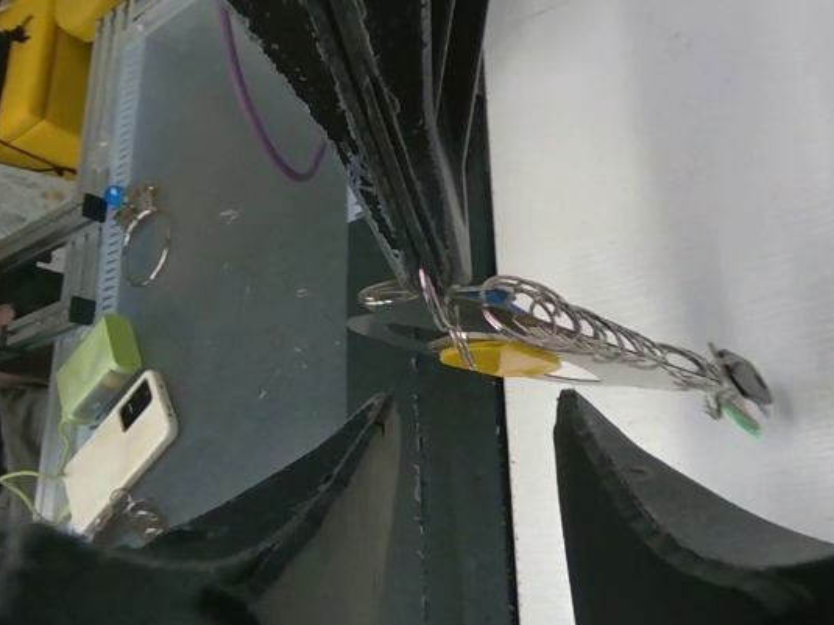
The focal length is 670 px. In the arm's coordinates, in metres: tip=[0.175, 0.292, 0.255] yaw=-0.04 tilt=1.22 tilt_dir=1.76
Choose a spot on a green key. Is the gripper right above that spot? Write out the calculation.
Green key: at (741, 413)
Going straight down, the gripper lands at: (731, 470)
Offset right in the picture ~ 0.011 m
Offset up in the picture ~ 0.026 m
Picture right, in the arm's axes = (cos(yaw), sin(yaw)) = (cos(-0.04), sin(-0.04)) = (0.999, -0.040)
Picture up, in the arm's axes = (-sin(yaw), cos(yaw)) = (0.040, 0.999)
Move = offset right * picture right + offset up * picture up = 0.011 * (0.999, -0.040) + 0.026 * (0.040, 0.999) = (0.012, 0.026) m
Target = tip + move = (0.175, 0.292) + (0.012, 0.026) = (0.187, 0.318) m
Distance to move = sqrt(0.012**2 + 0.026**2) = 0.029 m
Lined up (within 0.02 m)? 0.029 >= 0.02, so no
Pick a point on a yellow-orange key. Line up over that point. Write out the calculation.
Yellow-orange key: at (491, 359)
Going straight down, the gripper lands at: (731, 470)
Offset right in the picture ~ -0.012 m
Offset up in the picture ~ 0.019 m
Picture right, in the arm's axes = (cos(yaw), sin(yaw)) = (cos(-0.04), sin(-0.04)) = (0.999, -0.040)
Picture up, in the arm's axes = (-sin(yaw), cos(yaw)) = (0.040, 0.999)
Move = offset right * picture right + offset up * picture up = -0.012 * (0.999, -0.040) + 0.019 * (0.040, 0.999) = (-0.011, 0.019) m
Target = tip + move = (0.175, 0.292) + (-0.011, 0.019) = (0.164, 0.311) m
Distance to move = sqrt((-0.011)**2 + 0.019**2) = 0.022 m
Lined up already (within 0.02 m)? 0.022 >= 0.02, so no
